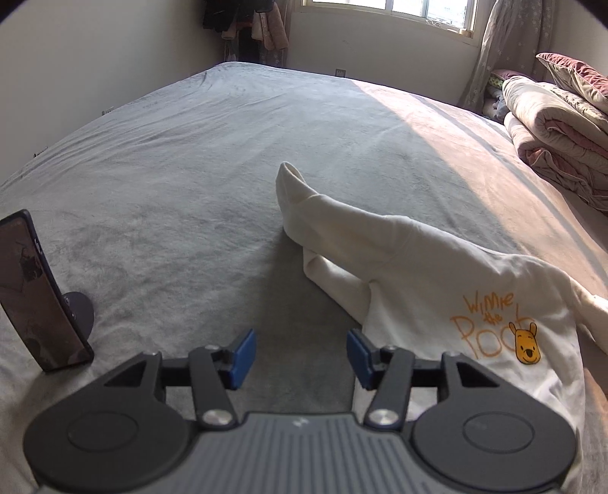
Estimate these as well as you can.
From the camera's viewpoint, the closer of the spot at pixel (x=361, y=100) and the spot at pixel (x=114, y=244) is the spot at pixel (x=114, y=244).
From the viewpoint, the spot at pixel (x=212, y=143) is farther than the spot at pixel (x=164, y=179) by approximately 9.9 cm.
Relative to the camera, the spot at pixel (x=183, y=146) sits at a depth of 52.0 cm.
